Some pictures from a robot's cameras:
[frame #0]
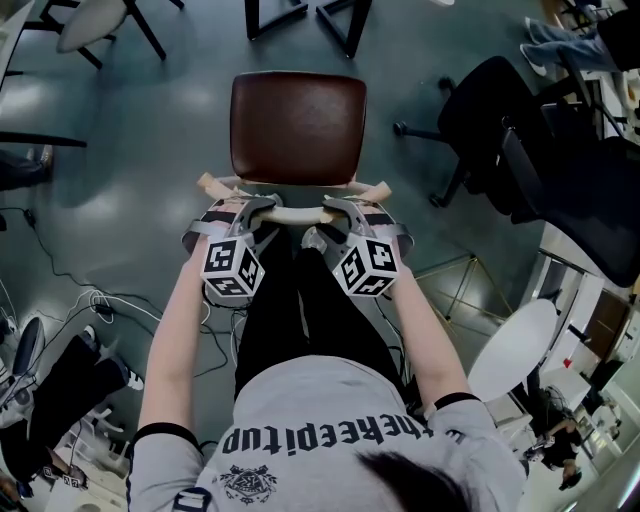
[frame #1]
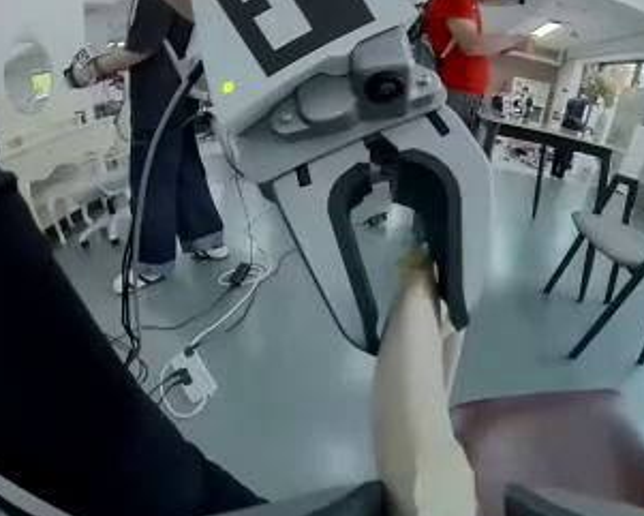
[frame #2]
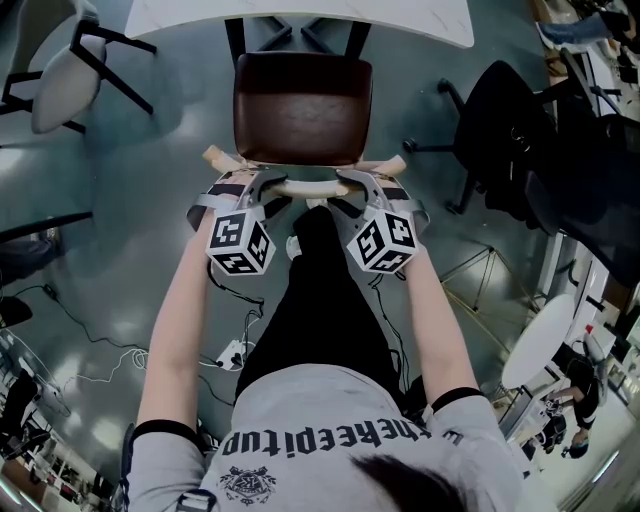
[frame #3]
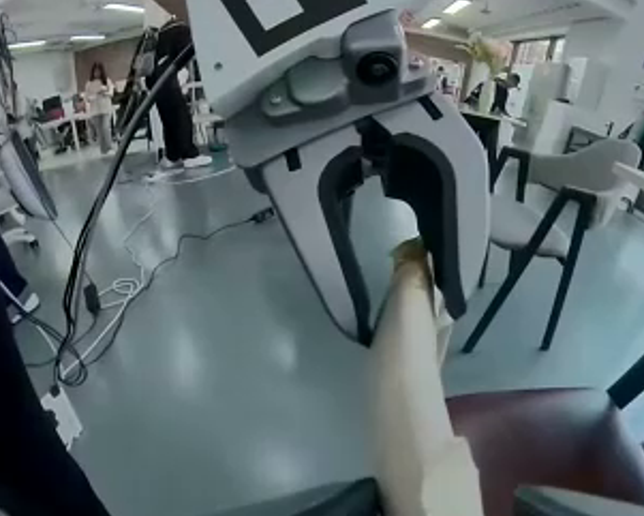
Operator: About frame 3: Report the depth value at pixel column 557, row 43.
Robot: Depth: 4.11 m.
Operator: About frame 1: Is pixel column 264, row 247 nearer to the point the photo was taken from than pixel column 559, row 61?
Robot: Yes
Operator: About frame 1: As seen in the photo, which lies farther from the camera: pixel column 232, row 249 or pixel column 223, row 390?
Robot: I think pixel column 232, row 249.
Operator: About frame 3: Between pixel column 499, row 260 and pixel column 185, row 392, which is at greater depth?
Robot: It's pixel column 499, row 260.
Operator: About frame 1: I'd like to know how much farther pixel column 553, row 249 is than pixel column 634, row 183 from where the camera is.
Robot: Looks like 0.77 m.
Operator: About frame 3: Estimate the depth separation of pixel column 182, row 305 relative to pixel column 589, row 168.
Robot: Roughly 0.51 m.
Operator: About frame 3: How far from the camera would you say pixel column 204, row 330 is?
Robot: About 1.26 m from the camera.
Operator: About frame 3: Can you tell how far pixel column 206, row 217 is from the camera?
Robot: Estimated at 2.22 m.
